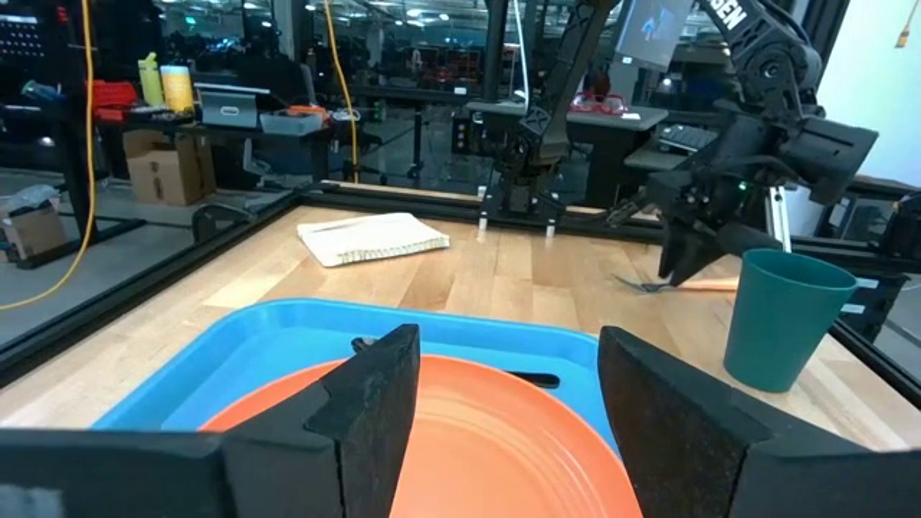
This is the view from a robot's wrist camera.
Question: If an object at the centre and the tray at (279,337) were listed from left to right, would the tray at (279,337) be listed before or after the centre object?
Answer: before

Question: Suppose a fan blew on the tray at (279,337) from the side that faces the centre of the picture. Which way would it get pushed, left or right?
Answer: left

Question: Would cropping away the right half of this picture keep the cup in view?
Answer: no

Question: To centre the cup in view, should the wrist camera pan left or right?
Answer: right

